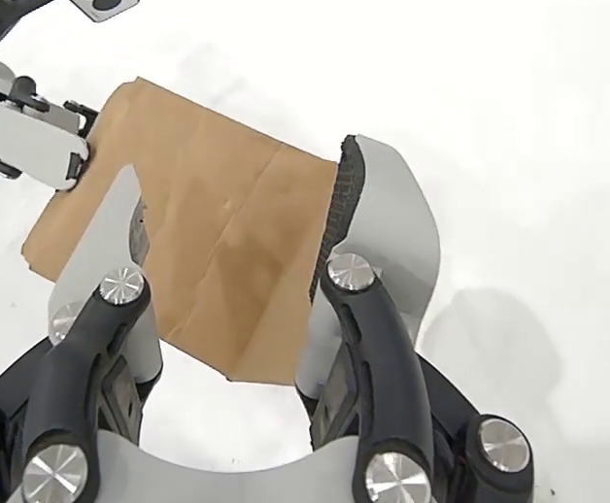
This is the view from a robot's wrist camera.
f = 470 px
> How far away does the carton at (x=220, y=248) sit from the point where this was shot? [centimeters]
14.5
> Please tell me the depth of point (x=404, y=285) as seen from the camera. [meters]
0.096
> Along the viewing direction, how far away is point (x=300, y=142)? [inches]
10.4
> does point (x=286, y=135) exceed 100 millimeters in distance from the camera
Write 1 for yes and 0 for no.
1
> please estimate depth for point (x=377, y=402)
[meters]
0.071
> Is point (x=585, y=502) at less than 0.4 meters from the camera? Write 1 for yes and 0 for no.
1
